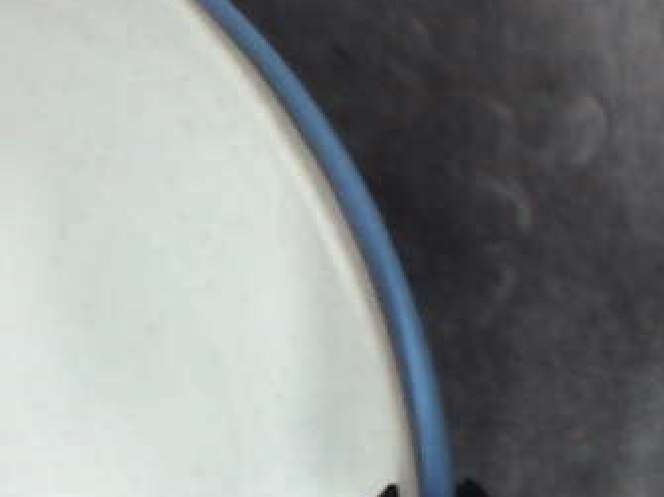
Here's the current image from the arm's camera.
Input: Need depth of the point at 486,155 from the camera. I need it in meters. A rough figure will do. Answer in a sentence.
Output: The camera sees the point at 486,155 at a depth of 0.17 meters.
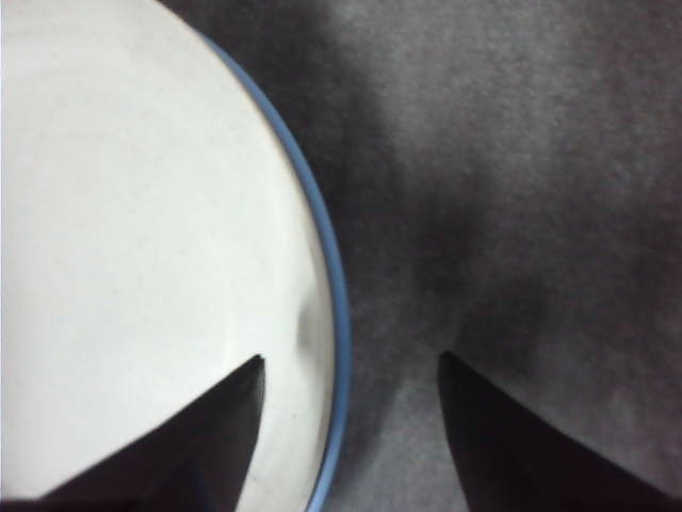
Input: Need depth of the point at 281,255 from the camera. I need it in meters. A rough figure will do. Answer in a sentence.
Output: The camera sees the point at 281,255 at a depth of 0.13 meters.
